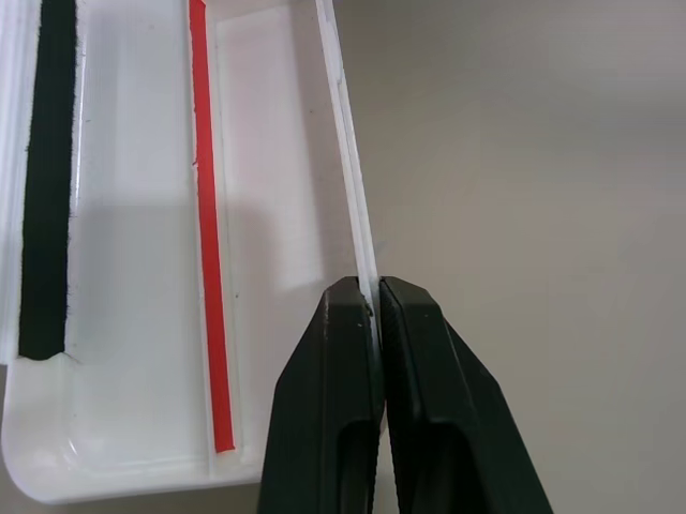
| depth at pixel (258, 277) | 12.7 cm |
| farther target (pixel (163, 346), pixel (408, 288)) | pixel (163, 346) |
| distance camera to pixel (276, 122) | 13.1 cm |
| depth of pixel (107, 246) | 12.6 cm |
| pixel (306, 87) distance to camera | 13.3 cm |
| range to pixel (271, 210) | 12.5 cm |
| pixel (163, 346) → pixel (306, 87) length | 9.0 cm |
